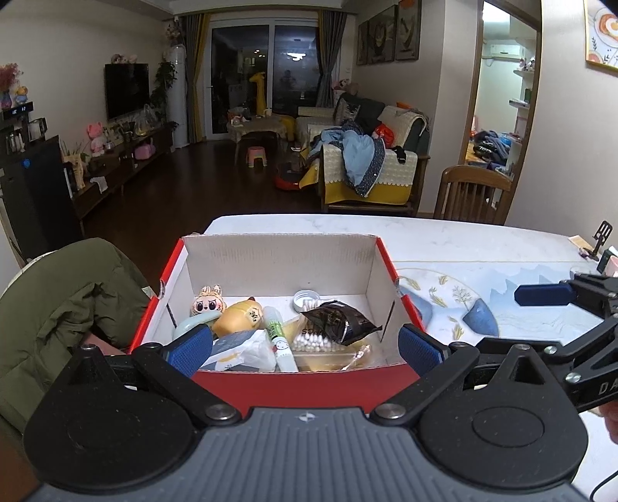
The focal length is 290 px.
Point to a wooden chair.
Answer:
[471,196]

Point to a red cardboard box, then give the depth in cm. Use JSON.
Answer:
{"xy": [294, 386], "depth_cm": 22.3}

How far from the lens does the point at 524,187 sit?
1.065 m

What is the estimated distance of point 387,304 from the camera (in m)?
0.353

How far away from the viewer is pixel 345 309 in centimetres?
30.1

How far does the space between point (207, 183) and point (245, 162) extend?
2.451ft

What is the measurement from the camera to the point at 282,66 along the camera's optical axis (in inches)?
154.80

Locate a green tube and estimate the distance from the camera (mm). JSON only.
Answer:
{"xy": [279, 340], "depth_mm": 311}

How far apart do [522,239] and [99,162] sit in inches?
125.04

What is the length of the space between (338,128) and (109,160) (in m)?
2.221

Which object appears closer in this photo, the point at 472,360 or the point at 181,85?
the point at 472,360

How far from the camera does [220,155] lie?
142.89 inches

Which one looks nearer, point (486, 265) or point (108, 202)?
point (486, 265)

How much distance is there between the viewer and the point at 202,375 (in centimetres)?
21.4

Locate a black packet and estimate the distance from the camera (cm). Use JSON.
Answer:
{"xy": [340, 323], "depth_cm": 29.1}

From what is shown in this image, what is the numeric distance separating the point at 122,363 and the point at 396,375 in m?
0.225

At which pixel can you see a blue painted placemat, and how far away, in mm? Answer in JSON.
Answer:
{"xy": [502, 309], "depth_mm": 432}

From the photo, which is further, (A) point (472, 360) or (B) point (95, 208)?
(B) point (95, 208)

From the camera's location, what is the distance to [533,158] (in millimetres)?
969

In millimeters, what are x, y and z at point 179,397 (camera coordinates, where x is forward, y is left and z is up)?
(62, 32, -35)

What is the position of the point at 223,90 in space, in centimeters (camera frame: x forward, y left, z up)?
(404.4, 134.2, 273.3)

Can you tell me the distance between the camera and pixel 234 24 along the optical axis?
3392mm

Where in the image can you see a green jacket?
(58, 317)
